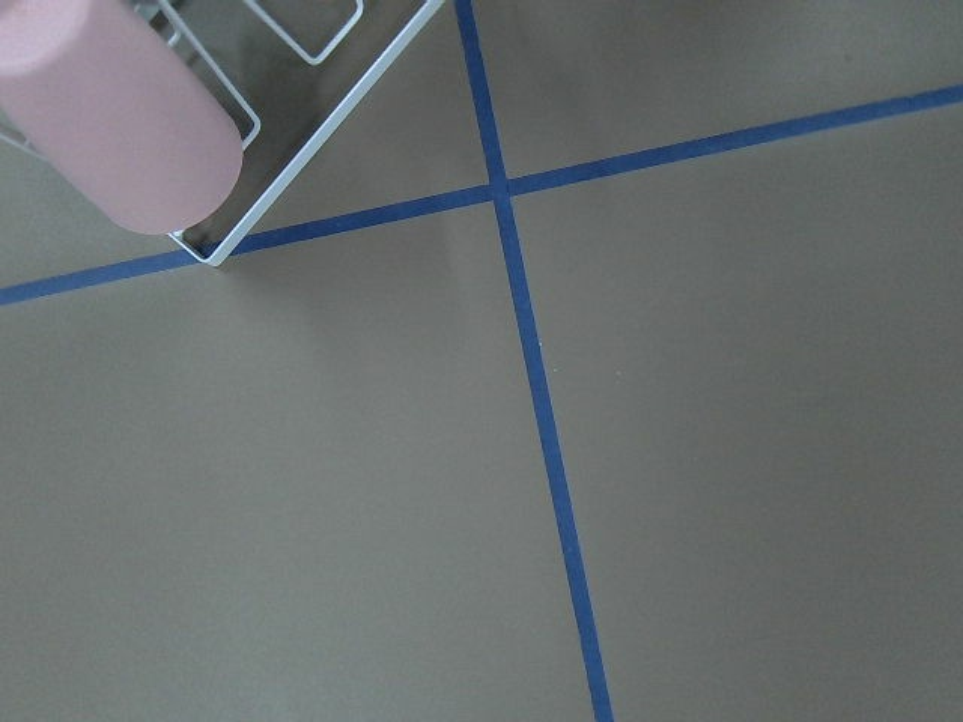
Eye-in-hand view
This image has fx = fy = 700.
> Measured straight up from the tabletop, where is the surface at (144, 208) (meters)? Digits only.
0.087
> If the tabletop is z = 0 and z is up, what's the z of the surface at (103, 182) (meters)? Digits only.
0.103
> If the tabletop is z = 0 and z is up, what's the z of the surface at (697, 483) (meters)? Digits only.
0.000
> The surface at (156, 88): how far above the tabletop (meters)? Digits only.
0.117
